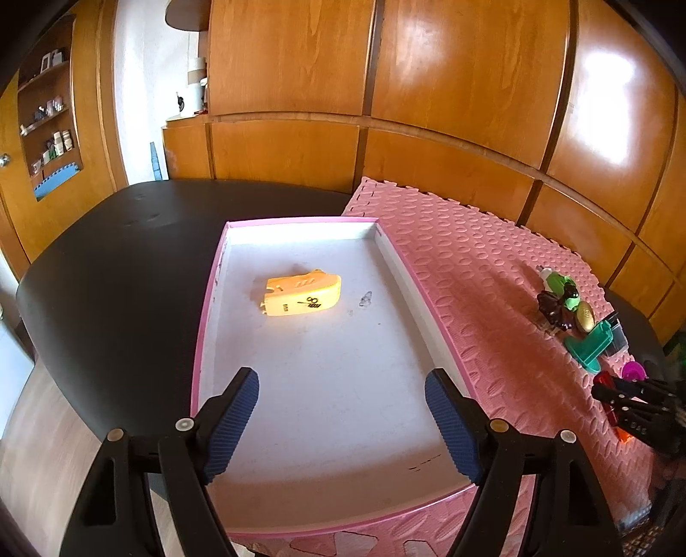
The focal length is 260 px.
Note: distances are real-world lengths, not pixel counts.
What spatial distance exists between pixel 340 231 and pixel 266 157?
1.195ft

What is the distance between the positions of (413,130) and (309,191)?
0.248 meters

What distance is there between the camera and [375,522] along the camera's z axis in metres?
0.117

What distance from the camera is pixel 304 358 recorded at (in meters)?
0.204

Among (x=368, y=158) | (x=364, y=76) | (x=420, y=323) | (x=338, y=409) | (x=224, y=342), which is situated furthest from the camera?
(x=368, y=158)

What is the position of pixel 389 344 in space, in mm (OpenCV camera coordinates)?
(42, 39, 223)

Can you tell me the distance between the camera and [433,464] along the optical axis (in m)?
0.152

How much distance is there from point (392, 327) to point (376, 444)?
108 mm

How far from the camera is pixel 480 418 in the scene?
0.242 feet

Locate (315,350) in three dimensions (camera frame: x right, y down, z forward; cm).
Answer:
(-2.1, 4.1, 21.0)

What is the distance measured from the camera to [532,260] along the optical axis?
1.240ft

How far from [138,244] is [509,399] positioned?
1.882ft

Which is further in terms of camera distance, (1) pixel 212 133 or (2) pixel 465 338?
(1) pixel 212 133

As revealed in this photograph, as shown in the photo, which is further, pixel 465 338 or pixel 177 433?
pixel 465 338

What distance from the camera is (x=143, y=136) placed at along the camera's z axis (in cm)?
99.1

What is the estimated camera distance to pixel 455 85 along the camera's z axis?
12.97 inches

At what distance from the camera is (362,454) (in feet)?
0.512

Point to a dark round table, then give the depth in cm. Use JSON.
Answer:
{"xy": [120, 279], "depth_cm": 29.6}
